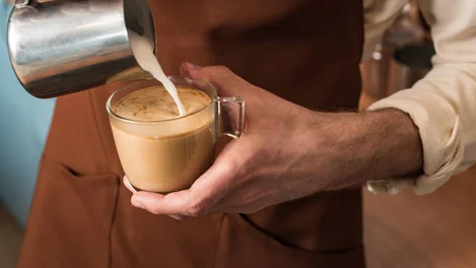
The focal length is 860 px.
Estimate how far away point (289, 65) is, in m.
0.673
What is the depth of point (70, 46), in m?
0.547
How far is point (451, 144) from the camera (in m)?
0.653
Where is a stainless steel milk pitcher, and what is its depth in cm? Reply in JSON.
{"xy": [77, 39], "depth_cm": 54.7}
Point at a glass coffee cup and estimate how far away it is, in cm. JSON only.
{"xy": [173, 138], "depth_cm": 57.0}
